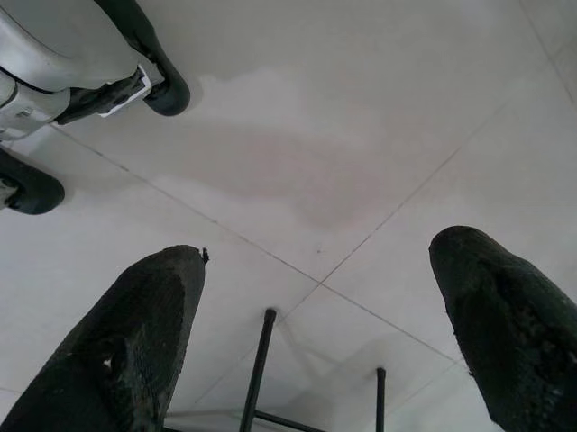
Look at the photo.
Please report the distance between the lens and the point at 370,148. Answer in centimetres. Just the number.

62.7

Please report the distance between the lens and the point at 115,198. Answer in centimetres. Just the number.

58.3

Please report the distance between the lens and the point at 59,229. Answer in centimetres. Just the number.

59.0

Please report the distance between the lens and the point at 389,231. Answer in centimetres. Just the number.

72.9

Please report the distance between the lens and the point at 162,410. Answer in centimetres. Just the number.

7.5

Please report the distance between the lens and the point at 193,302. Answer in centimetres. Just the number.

9.3

